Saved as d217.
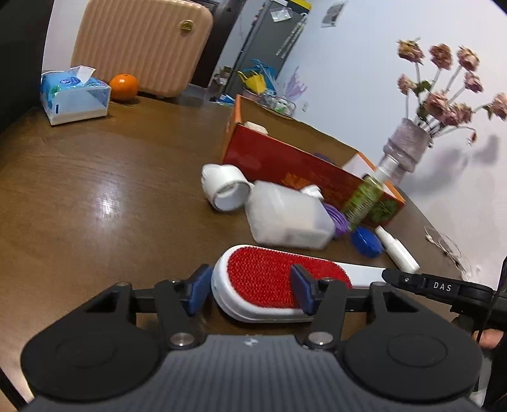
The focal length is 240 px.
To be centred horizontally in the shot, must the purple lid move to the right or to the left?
left
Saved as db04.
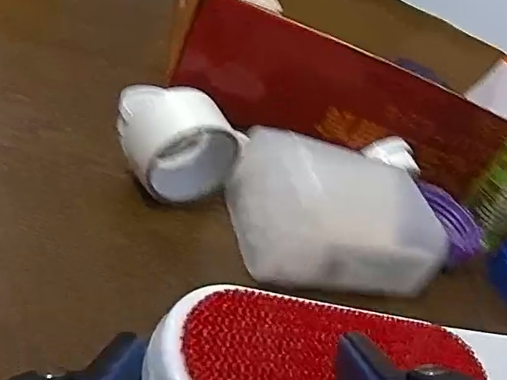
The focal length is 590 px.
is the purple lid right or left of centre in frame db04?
right
